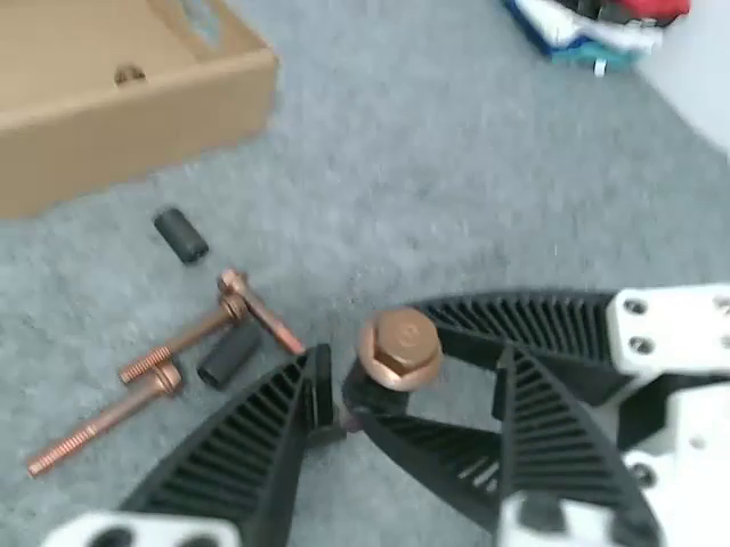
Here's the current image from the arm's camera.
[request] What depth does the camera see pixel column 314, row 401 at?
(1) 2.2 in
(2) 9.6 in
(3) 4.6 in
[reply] 3
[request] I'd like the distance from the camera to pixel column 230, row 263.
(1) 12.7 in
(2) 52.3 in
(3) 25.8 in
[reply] 1
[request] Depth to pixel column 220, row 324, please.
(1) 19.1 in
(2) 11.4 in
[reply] 2
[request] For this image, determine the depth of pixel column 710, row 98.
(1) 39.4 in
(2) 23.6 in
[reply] 2
